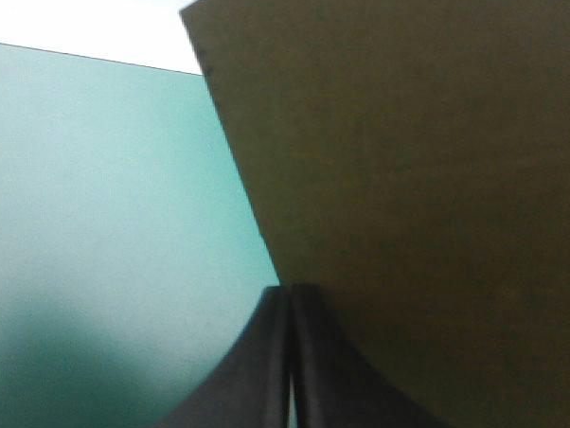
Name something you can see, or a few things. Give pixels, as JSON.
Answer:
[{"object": "board", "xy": [413, 181]}]

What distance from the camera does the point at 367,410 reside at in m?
0.07

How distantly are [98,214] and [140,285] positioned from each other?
79mm

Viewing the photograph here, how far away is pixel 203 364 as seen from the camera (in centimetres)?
42.3

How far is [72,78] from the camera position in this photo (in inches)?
20.45

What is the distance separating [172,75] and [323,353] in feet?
2.16

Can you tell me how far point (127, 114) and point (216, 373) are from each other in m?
0.53

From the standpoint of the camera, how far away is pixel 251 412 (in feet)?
0.22

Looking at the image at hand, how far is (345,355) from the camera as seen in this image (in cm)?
8.4

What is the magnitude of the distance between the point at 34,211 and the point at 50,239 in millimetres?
28

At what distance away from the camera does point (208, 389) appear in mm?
74

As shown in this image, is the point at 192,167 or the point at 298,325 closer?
the point at 298,325

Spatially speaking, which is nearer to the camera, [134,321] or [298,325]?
[298,325]

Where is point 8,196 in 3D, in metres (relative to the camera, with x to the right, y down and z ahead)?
(-0.225, -0.015, 0.386)

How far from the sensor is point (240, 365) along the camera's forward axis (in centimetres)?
8.1

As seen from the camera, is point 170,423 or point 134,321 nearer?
point 170,423

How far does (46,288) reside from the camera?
1.196 ft

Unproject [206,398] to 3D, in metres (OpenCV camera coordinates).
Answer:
(-0.012, 0.028, 0.072)
